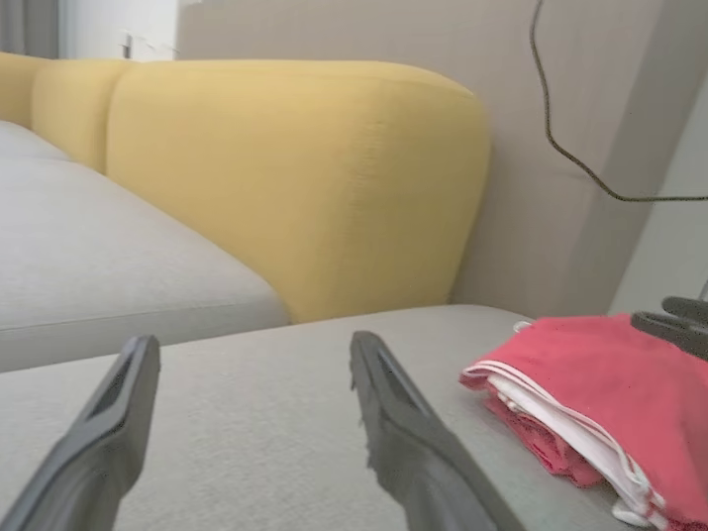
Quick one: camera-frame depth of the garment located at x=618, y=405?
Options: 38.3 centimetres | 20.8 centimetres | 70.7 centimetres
38.3 centimetres
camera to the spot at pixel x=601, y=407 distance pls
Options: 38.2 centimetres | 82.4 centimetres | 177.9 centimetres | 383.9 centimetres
38.2 centimetres
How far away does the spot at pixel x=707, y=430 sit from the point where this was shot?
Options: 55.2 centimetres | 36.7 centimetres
36.7 centimetres
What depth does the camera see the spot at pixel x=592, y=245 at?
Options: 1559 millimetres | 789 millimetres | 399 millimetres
789 millimetres
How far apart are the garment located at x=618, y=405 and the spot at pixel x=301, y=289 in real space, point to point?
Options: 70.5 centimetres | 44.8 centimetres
44.8 centimetres
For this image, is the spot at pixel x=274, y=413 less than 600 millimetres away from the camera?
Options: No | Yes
Yes
